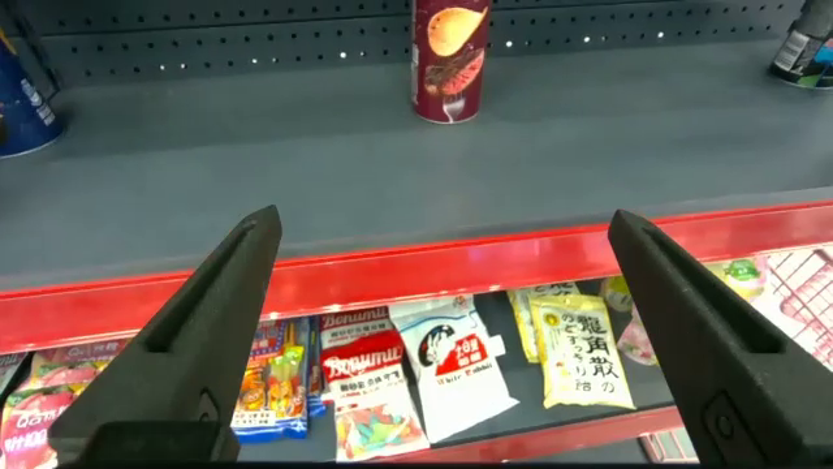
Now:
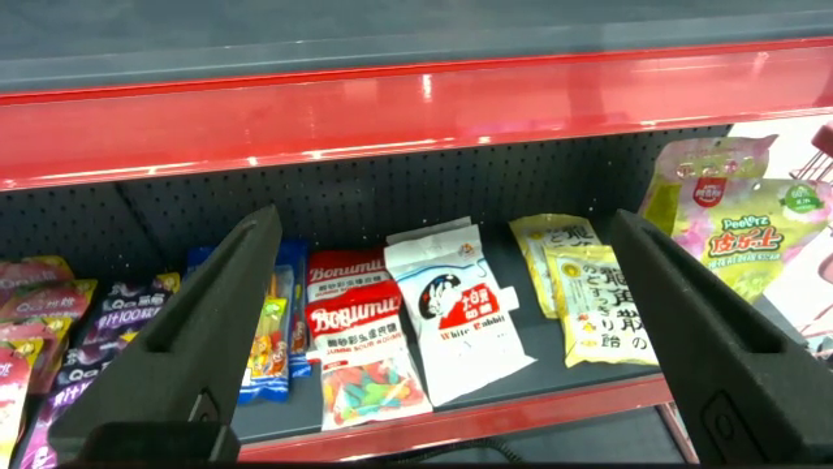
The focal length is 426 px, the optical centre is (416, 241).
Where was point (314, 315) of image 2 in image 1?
[328, 363]
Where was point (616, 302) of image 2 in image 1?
[589, 350]
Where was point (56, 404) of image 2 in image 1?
hidden
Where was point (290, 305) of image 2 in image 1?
[307, 352]
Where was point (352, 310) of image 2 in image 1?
[361, 358]
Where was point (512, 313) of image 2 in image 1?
[499, 359]
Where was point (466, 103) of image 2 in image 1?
[452, 271]
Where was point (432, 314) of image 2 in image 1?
[430, 362]
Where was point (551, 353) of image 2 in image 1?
[532, 396]
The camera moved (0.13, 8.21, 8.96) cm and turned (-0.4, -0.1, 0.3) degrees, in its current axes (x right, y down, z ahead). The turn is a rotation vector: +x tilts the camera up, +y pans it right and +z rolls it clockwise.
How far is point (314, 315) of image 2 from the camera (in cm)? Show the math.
Match in image 1: (328, 363)
Lens distortion: small
Corrected for the turn = (328, 363) rotated by (0.4, 0.1, -0.3) degrees = (330, 360)
Parallax in y = 360 - 315 = 45 px
Pixels from centre = 360 - 241 = 119 px
Depth = (focal length × move down - pixels from centre × move ahead) / parallax = (426 × 8.21 - 119 × 8.96) / 45 = (3497.46 - 1066.24) / 45 = 2431.22 / 45 = 54.0 cm
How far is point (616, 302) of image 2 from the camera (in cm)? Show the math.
Match in image 1: (589, 350)
Lens distortion: small
Corrected for the turn = (589, 350) rotated by (0.4, 0.1, -0.3) degrees = (590, 346)
Parallax in y = 346 - 302 = 44 px
Pixels from centre = 346 - 241 = 105 px
Depth = (focal length × move down - pixels from centre × move ahead) / parallax = (426 × 8.21 - 105 × 8.96) / 44 = (3497.46 - 940.8) / 44 = 2556.66 / 44 = 58.1 cm
